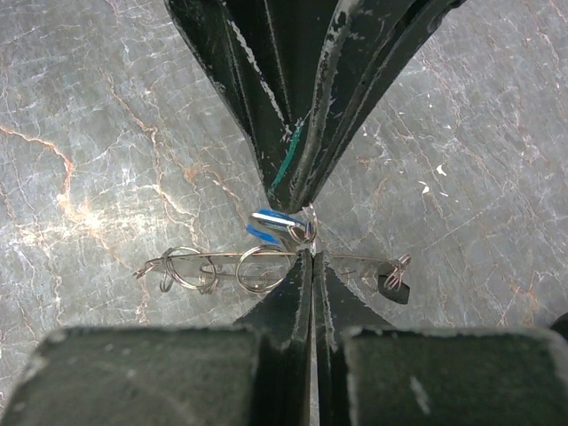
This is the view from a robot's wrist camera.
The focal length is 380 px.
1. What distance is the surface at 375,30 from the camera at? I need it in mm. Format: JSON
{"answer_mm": 76}
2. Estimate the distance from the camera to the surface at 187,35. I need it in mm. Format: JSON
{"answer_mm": 110}
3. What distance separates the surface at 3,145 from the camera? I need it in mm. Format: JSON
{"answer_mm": 299}
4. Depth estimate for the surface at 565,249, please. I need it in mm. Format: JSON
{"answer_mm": 328}
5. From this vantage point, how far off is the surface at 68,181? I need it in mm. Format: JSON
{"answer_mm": 297}
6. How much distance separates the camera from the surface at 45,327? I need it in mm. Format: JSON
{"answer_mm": 270}
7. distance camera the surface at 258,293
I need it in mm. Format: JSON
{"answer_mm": 289}
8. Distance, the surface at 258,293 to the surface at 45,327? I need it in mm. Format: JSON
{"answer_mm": 143}
